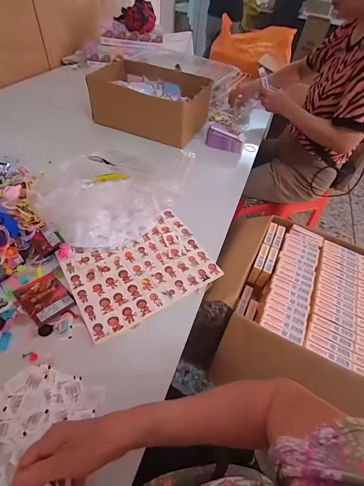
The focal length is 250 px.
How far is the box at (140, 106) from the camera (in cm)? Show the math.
Opposite edges: (87, 86), (208, 116)
Actual size: about 47.0 cm
Size in pixels = sqrt((208 - 87)^2 + (116 - 86)^2) = 125 px
Distance from the camera = focal length * actual size / size in pixels = 250 * 47.0 / 125 = 94.0 cm
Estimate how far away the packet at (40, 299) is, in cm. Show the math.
Opposite edges: (24, 311), (64, 285)
Actual size: about 9.2 cm
Size in pixels = sqrt((64 - 24)^2 + (311 - 285)^2) = 48 px
Distance from the camera = focal length * actual size / size in pixels = 250 * 9.2 / 48 = 47.9 cm
